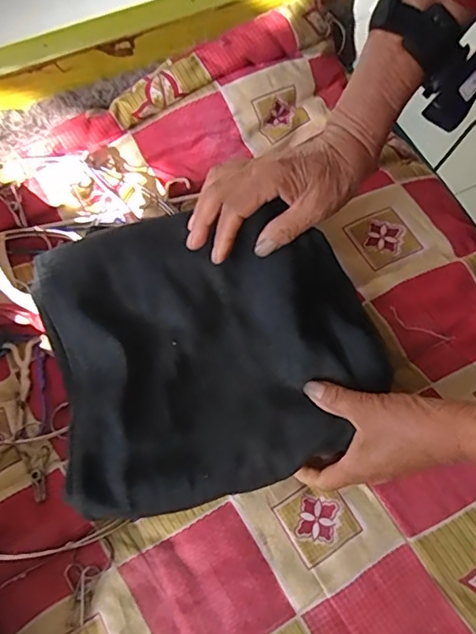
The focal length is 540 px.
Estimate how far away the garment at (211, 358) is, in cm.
43.3
